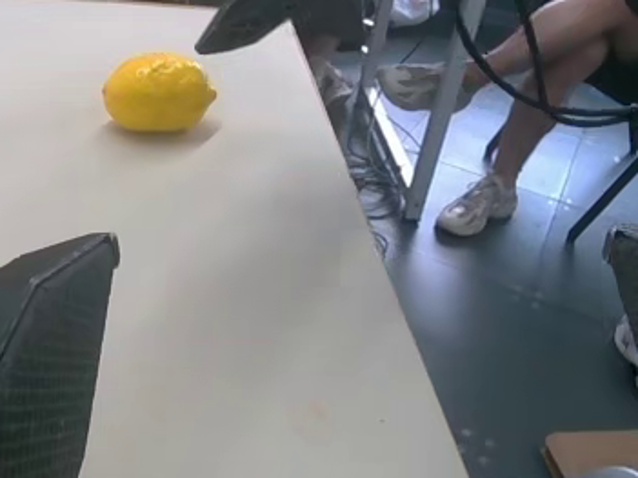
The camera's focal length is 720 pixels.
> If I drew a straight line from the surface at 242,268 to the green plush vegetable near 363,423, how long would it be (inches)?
green plush vegetable not found
